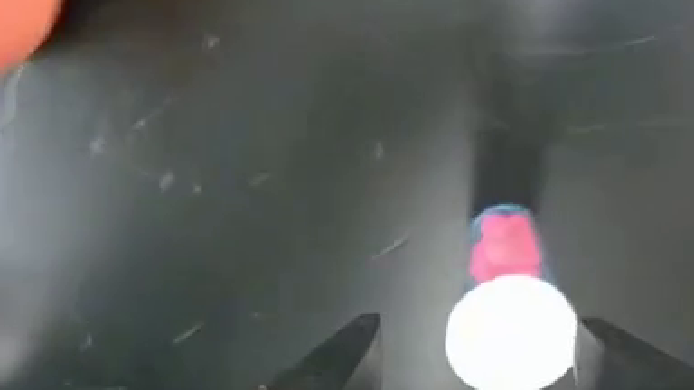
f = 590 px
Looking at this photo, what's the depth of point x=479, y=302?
133 millimetres
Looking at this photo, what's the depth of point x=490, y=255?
152 millimetres
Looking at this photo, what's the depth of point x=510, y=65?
166 millimetres
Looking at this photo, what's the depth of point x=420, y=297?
197 millimetres
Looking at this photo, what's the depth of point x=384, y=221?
190 millimetres
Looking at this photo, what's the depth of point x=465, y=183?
181 millimetres
